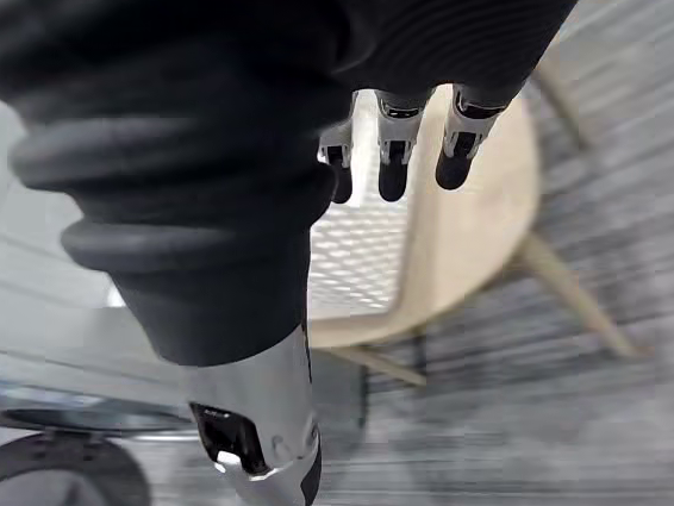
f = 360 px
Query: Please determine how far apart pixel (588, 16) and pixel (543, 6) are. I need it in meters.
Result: about 1.049m
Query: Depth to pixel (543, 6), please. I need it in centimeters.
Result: about 6.5cm
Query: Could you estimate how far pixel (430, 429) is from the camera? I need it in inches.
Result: about 28.1in
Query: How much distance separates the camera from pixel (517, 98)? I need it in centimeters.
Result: about 33.6cm
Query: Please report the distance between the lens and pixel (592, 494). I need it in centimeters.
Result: about 50.0cm
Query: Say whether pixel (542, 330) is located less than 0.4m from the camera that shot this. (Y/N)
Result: N
